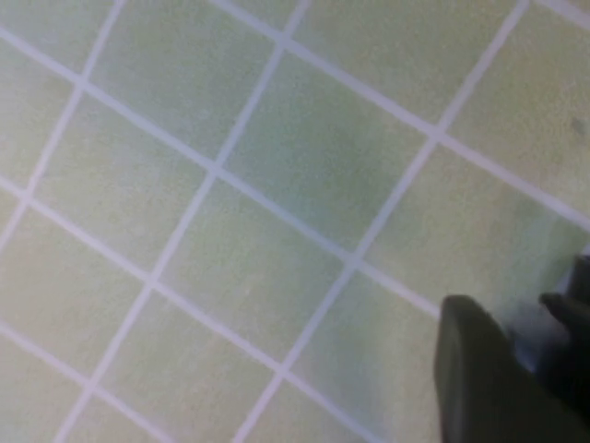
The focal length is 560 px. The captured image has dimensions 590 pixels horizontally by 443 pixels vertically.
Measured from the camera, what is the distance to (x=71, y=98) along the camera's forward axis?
0.175 m

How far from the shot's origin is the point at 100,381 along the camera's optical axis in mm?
184

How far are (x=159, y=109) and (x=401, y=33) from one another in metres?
0.074

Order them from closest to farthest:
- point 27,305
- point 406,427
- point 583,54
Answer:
point 583,54
point 406,427
point 27,305

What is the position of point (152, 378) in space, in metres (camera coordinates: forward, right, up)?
(0.180, -0.043, -0.048)

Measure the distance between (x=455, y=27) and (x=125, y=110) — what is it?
98mm

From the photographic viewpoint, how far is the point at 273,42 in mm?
159

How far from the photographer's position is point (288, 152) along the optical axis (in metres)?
0.162

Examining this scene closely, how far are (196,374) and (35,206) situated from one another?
0.075 meters

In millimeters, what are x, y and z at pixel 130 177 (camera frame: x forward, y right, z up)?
(174, -49, 16)

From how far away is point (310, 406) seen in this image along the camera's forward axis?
6.68 inches

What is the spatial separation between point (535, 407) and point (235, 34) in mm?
129

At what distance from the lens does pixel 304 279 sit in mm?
165

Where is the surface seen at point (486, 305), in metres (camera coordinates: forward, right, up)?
(0.154, 0.054, -0.021)

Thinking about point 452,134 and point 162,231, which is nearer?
point 452,134

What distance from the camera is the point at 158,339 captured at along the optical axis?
17.8cm

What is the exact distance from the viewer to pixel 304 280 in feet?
0.543

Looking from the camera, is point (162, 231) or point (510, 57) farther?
point (162, 231)

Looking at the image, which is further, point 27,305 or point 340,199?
point 27,305

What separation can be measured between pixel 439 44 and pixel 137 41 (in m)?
0.088

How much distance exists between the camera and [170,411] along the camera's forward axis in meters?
0.180

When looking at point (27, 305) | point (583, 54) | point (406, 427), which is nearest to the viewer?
point (583, 54)

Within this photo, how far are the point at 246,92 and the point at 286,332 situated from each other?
7.2 cm
